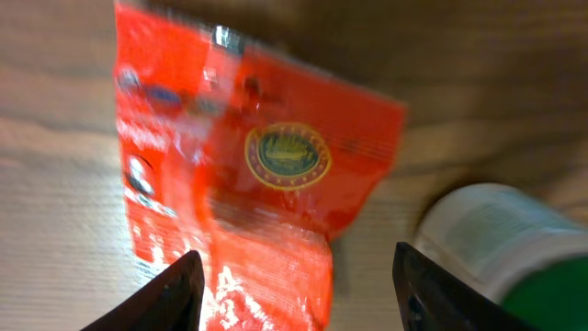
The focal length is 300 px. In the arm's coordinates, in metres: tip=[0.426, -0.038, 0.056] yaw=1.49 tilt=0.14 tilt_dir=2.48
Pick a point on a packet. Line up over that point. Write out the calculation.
Packet: at (258, 142)
Spot straight below the gripper: (282, 193)
Offset right in the picture ≈ -0.010 m
Offset up in the picture ≈ 0.035 m
Picture right, in the arm's axes = (cos(yaw), sin(yaw)) = (cos(1.49), sin(1.49)) = (0.081, 0.997)
Picture up, in the arm's axes = (-sin(yaw), cos(yaw)) = (-0.997, 0.081)
Move = offset right * picture right + offset up * picture up = -0.010 * (0.081, 0.997) + 0.035 * (-0.997, 0.081) = (-0.036, -0.007) m
New position = tip + move = (0.426, -0.038) + (-0.036, -0.007) = (0.390, -0.045) m
Distance to move = sqrt((-0.036)^2 + (-0.007)^2) = 0.037 m
Already lined up (within 0.02 m)? 0.037 >= 0.02, so no
